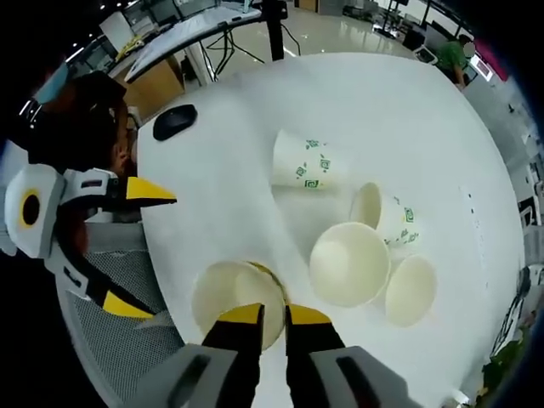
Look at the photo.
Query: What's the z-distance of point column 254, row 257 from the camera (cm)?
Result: 22.1 cm
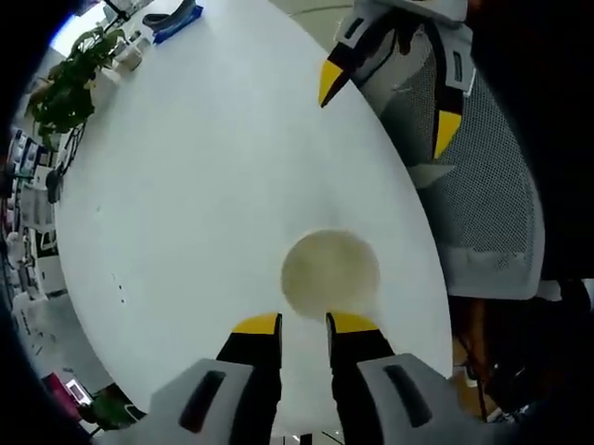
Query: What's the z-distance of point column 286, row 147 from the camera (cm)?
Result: 25.9 cm
